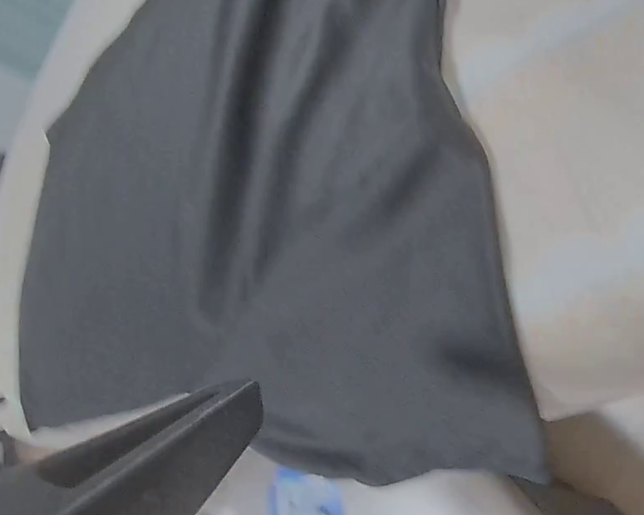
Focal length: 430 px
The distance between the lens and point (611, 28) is 10.3 centimeters.
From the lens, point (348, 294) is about 15.3 centimeters away.
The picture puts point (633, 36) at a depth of 9.8 centimeters.
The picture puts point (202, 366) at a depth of 21.8 centimeters.
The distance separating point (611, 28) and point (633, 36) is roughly 0.8 centimeters.
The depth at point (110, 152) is 37.6 centimeters.
